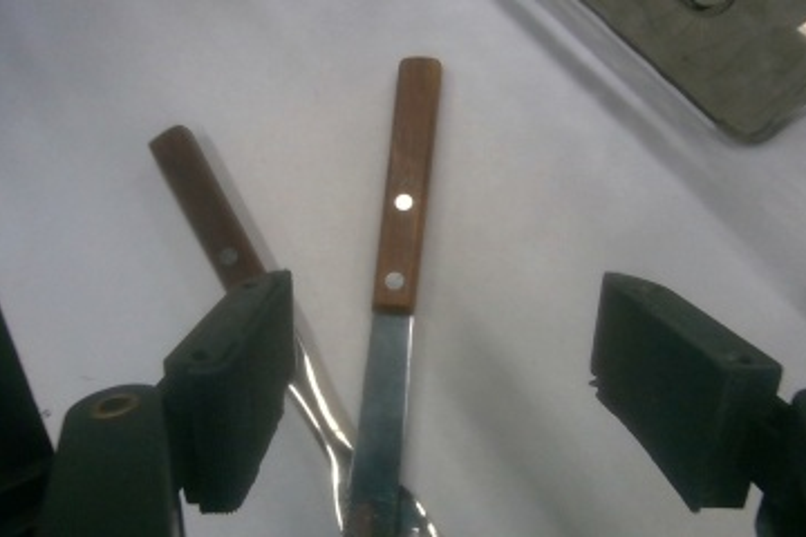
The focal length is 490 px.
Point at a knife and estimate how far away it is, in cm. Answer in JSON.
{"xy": [375, 464], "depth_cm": 14.3}
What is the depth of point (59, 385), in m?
0.166
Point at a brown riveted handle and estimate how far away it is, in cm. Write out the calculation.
Pixel: (419, 72)
Edge pixels: (388, 182), (426, 187)
Span in pixels = sqrt((426 - 388)**2 + (187 - 182)**2) = 38 px
Physical span ~ 1.3 cm
Depth = focal length * physical span / span in pixels = 490 * 1.3 / 38 = 16.8 cm
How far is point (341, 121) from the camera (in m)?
0.188
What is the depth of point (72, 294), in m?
0.177
